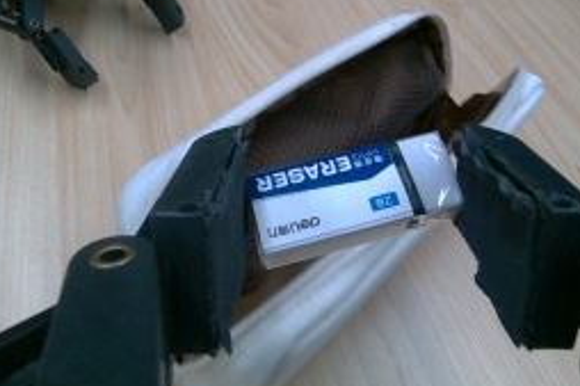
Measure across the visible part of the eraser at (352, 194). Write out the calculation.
Physical size ≈ 1.7 cm
Edges: (342, 153), (365, 240)
Size in the image = sqrt((365 - 342)^2 + (240 - 153)^2) = 90 px
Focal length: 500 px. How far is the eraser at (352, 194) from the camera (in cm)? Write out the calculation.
Distance from the camera = focal length * physical size / size in the image = 500 * 1.7 / 90 = 9.4 cm
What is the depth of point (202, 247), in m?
0.069
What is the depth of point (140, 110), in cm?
32.1
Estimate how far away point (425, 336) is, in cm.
25.0
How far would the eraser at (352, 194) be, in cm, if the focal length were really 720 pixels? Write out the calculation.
Distance from the camera = focal length * physical size / size in the image = 720 * 1.7 / 90 = 13.6 cm
